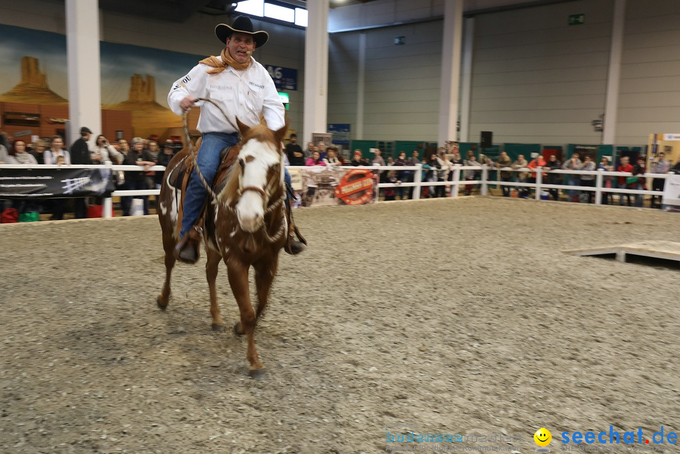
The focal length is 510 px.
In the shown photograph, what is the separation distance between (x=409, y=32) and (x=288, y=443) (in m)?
26.6

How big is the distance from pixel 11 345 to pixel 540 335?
4017 mm

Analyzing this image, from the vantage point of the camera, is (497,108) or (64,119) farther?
(497,108)

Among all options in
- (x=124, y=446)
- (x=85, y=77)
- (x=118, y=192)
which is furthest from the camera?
(x=85, y=77)

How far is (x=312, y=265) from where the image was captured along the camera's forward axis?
21.3 feet

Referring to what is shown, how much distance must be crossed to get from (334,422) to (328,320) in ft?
5.59

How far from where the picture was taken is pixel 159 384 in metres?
3.12

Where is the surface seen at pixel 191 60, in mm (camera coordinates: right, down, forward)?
(-6951, -7745, 23812)

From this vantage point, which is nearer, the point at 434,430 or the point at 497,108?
the point at 434,430

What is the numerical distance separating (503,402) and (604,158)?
15373 mm

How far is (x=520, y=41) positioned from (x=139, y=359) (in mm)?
23829

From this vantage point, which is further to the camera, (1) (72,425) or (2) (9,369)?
(2) (9,369)

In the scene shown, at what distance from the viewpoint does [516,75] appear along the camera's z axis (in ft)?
76.8

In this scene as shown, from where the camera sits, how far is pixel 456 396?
10.1ft

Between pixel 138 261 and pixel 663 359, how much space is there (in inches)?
221

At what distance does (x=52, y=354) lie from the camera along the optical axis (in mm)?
3512

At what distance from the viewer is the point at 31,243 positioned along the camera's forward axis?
731cm

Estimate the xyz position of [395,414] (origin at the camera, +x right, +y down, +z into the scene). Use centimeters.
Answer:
(31, 105, 286)

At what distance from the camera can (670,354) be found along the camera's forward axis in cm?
381

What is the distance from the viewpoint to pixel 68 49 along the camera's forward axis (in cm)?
1191

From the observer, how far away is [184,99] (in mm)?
3598

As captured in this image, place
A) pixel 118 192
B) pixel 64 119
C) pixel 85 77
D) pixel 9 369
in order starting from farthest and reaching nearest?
pixel 64 119, pixel 85 77, pixel 118 192, pixel 9 369

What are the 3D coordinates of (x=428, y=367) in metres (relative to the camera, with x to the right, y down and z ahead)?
(0.61, 0.96, 3.50)
